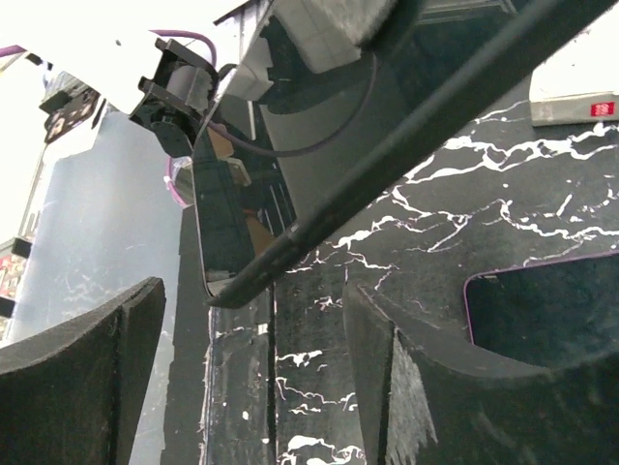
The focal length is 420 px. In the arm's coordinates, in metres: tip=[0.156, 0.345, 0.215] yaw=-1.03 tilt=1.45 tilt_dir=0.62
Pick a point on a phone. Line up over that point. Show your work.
Phone: at (553, 312)
Where the gripper would land: (251, 286)
Offset right in the picture ≈ 0.095 m
Offset up in the picture ≈ 0.030 m (measured in the arm's xy plane; from this camera angle, the point appears below the landing spot)
Picture right, in the arm's axes = (cos(yaw), sin(yaw)) = (cos(-1.03), sin(-1.03)) = (0.515, -0.857)
Picture up, in the arm's axes = (-sin(yaw), cos(yaw)) = (0.857, 0.515)
Move = offset right × picture right + offset up × picture up = 0.095 × (0.515, -0.857) + 0.030 × (0.857, 0.515) = (0.075, -0.066) m
Goal = tip + move = (0.156, 0.345) + (0.075, -0.066) = (0.231, 0.279) m
Length of the move = √(0.075² + (-0.066)²) = 0.100 m
Lined up to begin with (within 0.02 m)? 0.100 ≥ 0.02, so no
